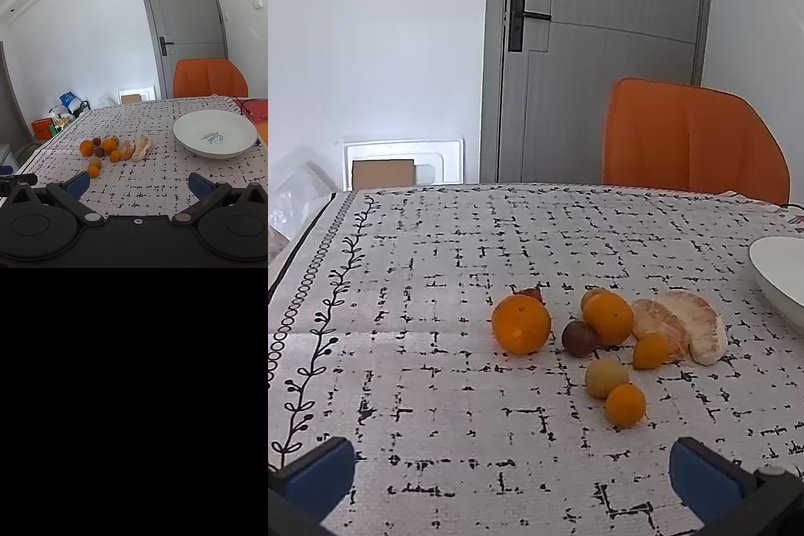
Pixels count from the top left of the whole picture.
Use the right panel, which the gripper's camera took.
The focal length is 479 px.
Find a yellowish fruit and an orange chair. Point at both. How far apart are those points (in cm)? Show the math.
Yellowish fruit: pixel (605, 378), depth ≈ 29.6 cm
Orange chair: pixel (693, 150), depth ≈ 93.4 cm
Difference in the image plane ≈ 53.1 cm
Depth difference = 93.4 - 29.6 = 63.8 cm
Distance = √(difference in the image plane² + depth difference²) = √(53.1² + 63.8²) = 83.0 cm
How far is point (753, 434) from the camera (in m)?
0.278
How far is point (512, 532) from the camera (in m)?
0.219
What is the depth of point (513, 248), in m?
0.473
